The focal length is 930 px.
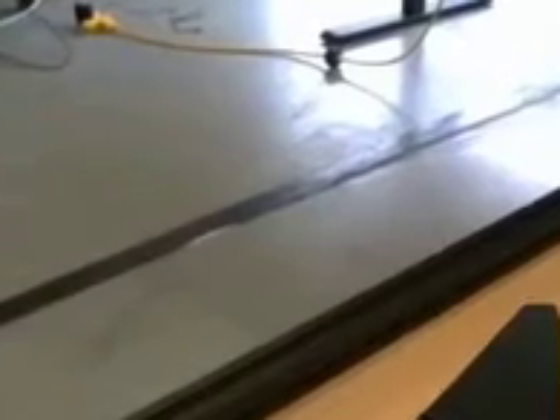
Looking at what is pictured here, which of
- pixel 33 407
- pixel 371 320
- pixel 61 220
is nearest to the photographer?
pixel 371 320

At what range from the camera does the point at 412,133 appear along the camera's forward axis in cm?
255.7

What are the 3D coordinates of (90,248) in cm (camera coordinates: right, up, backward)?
(-38.6, -8.0, -211.7)

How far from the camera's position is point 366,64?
2.983 meters

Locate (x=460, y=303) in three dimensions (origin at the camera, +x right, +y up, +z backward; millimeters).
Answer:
(92, -47, -466)

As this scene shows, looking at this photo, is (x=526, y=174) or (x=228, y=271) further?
(x=526, y=174)

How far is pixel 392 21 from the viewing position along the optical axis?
3.217m

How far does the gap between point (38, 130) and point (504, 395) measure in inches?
102.50

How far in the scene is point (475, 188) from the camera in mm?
2308

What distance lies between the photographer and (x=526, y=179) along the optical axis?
233.0 centimetres

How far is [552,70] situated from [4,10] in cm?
182.8

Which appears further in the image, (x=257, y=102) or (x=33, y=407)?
(x=257, y=102)

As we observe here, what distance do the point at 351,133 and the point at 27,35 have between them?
3.908ft

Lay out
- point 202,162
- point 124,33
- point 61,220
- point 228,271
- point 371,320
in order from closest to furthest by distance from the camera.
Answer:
point 371,320, point 228,271, point 61,220, point 202,162, point 124,33

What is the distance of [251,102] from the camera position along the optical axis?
2.748m

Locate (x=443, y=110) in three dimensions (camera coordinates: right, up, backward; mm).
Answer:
(477, 289, -2682)

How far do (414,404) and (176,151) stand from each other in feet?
6.955

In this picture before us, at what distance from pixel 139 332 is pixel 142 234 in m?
0.342

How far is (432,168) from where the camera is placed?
2.399 meters

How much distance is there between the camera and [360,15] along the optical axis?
3308 millimetres

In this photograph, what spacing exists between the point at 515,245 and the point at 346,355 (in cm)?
12.2

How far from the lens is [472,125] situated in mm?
2599

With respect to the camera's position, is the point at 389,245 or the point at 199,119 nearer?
the point at 389,245
